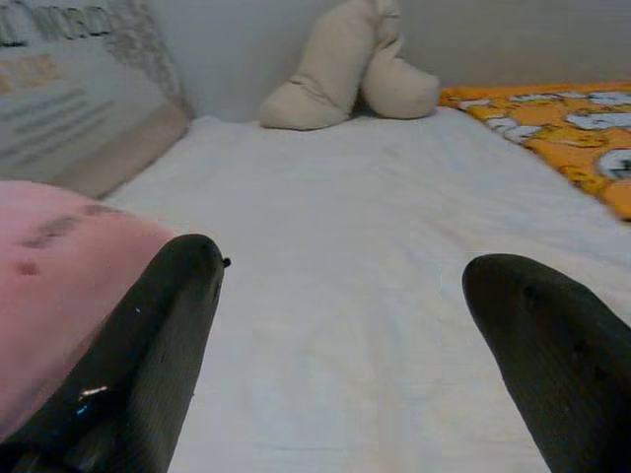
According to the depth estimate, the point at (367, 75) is 1030 millimetres from the camera.
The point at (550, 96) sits 1083 millimetres from the camera.
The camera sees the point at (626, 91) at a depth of 1093 millimetres.
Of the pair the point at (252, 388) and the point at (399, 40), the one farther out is the point at (399, 40).
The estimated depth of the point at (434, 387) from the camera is 299 millimetres.
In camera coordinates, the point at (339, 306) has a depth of 390 millimetres.
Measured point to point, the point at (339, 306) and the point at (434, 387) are 120 millimetres apart.
